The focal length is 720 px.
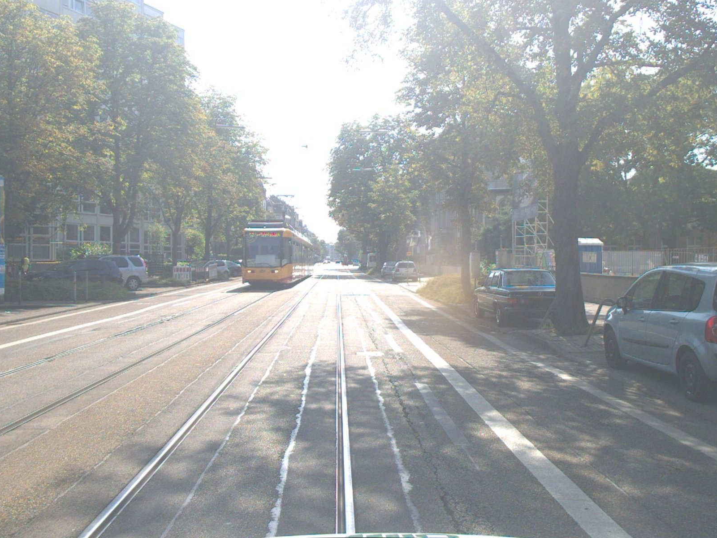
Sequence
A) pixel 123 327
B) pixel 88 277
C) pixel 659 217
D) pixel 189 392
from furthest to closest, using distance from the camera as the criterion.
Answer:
pixel 659 217
pixel 88 277
pixel 123 327
pixel 189 392

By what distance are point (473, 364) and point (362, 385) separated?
267 cm

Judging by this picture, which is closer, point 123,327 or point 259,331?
point 259,331

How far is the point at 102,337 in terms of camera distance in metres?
13.9

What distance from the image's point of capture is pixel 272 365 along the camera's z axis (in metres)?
10.3

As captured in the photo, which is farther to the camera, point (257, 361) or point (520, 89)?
point (520, 89)

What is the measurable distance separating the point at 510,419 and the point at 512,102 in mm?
13558

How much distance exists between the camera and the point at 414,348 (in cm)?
1245

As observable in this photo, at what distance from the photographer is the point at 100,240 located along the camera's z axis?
61.9 metres

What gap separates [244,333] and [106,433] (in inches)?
319

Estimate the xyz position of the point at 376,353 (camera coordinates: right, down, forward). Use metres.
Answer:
(0.29, 1.30, 11.65)

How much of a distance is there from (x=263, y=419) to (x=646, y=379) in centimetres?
567

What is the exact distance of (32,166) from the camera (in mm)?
23954

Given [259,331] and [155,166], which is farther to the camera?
[155,166]

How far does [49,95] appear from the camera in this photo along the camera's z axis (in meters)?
26.4

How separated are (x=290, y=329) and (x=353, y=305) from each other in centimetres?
773

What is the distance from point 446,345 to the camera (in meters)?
13.2

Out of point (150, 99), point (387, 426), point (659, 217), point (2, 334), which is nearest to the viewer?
point (387, 426)

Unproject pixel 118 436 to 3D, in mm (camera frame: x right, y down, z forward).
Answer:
(-2048, 1360, 6185)

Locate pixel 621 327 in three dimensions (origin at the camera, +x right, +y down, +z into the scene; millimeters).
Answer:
(3971, 840, 10897)

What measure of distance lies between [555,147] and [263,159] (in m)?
52.9

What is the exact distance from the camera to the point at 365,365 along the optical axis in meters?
10.3

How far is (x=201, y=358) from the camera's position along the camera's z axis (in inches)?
426
